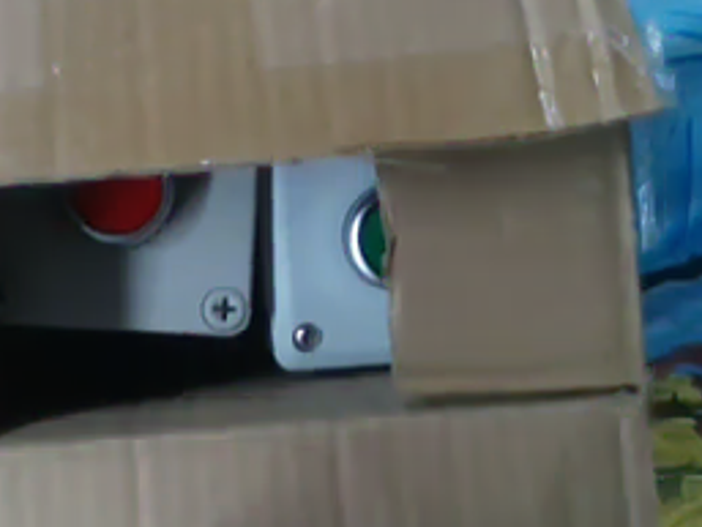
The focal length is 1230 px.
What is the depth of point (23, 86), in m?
0.26
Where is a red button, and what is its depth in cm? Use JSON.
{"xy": [121, 208], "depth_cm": 32.1}
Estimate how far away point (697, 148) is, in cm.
41.7
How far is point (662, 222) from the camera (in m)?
0.41
